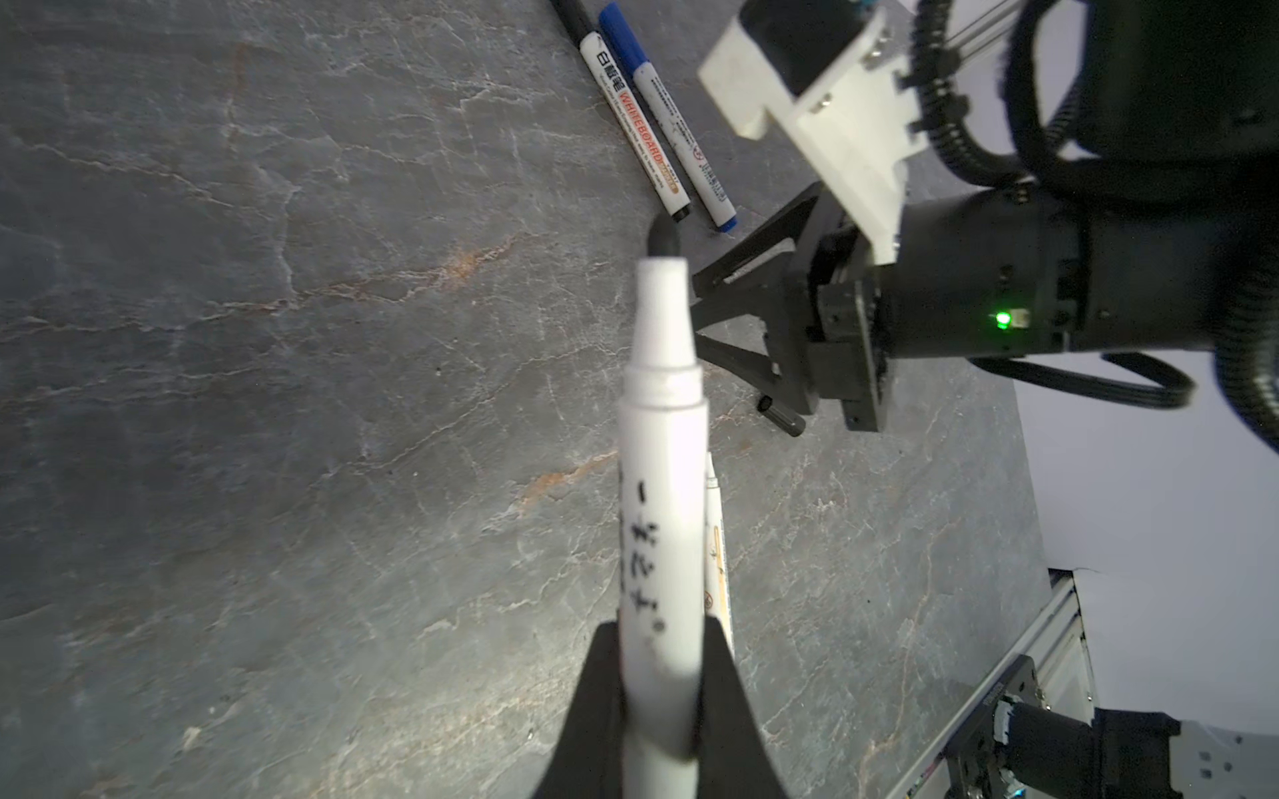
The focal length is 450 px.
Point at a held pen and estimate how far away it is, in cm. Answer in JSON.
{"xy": [661, 443], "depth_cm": 6.3}
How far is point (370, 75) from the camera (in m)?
0.191
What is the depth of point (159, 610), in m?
0.137
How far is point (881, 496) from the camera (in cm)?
37.1
